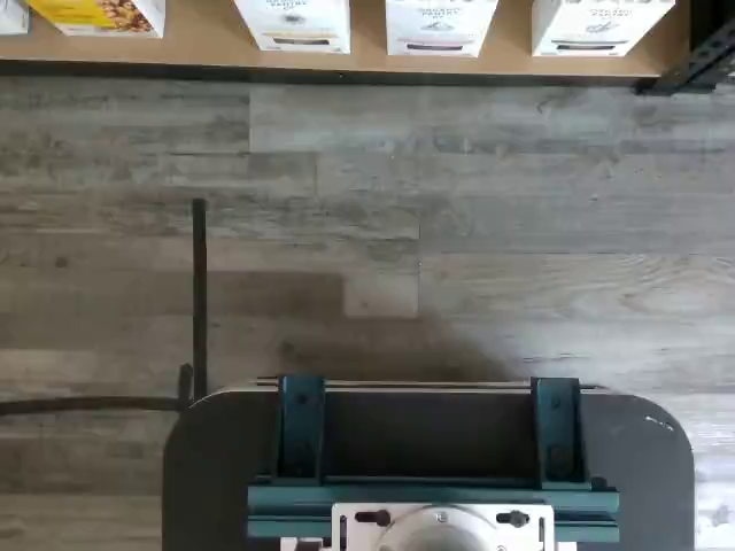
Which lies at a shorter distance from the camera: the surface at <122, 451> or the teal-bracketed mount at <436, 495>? The teal-bracketed mount at <436, 495>.
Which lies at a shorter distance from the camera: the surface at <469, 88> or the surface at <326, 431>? The surface at <326, 431>.
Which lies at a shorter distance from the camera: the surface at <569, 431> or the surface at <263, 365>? The surface at <569, 431>.
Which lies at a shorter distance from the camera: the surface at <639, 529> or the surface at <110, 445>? The surface at <639, 529>.
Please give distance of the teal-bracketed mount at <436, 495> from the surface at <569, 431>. Approximately 142 mm.
